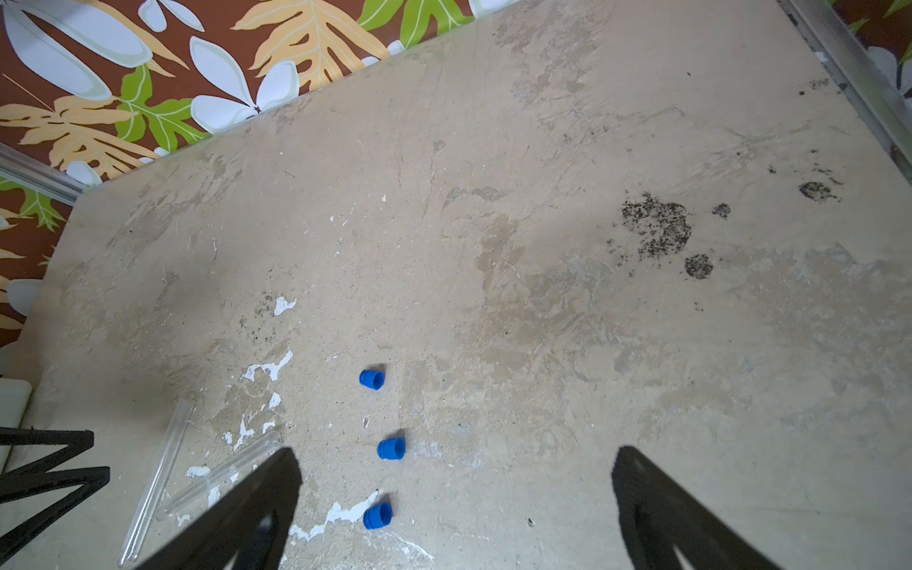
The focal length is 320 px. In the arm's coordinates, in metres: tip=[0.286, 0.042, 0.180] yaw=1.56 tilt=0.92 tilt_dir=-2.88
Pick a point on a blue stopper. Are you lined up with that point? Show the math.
Blue stopper: at (378, 515)
Spot straight below the gripper: (528, 447)
Gap right in the picture ~ -0.116 m
Gap up in the picture ~ -0.047 m
Picture right, in the arm's axes = (cos(yaw), sin(yaw)) = (cos(1.56), sin(1.56)) = (0.011, 1.000)
Picture up, in the arm's axes = (-sin(yaw), cos(yaw)) = (-1.000, 0.011)
Move = gap right * picture right + gap up * picture up = -0.116 * (0.011, 1.000) + (-0.047) * (-1.000, 0.011) = (0.046, -0.117) m
Target = tip + move = (0.286, 0.042) + (0.046, -0.117) = (0.332, -0.075) m
Length of the move = sqrt(0.046**2 + (-0.117)**2) = 0.126 m
Lined up (within 0.02 m)? 0.126 >= 0.02, so no
